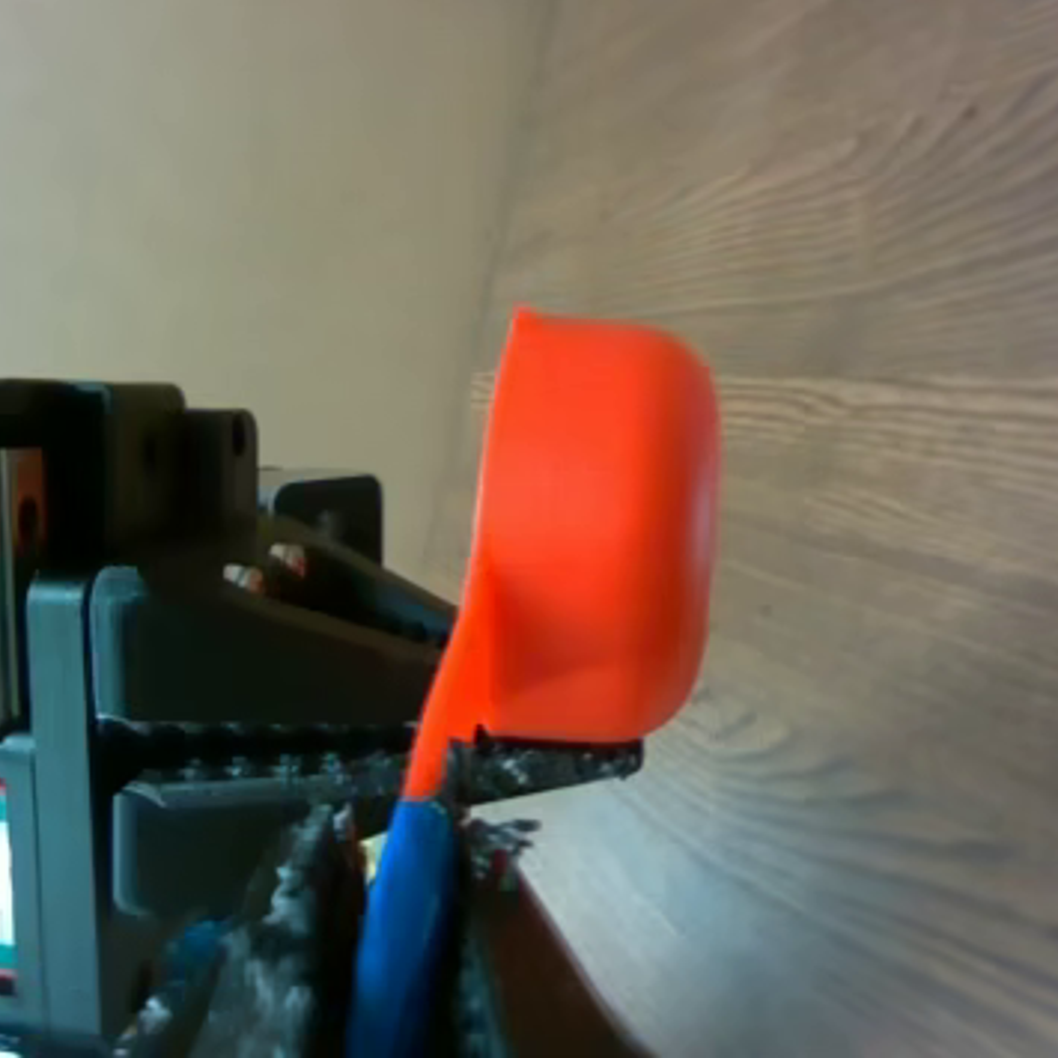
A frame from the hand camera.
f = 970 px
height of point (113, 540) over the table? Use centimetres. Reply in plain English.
It's 31.1 centimetres up.
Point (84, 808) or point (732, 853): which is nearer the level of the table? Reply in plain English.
Point (732, 853) is lower.
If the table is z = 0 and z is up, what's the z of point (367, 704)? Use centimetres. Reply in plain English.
Its height is 27.4 centimetres.
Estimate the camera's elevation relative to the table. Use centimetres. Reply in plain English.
The camera is at 31.6 centimetres.
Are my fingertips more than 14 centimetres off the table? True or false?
True
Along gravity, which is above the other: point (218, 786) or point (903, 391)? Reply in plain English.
Point (218, 786) is higher.
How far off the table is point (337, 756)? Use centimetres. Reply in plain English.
It's 27.6 centimetres up.
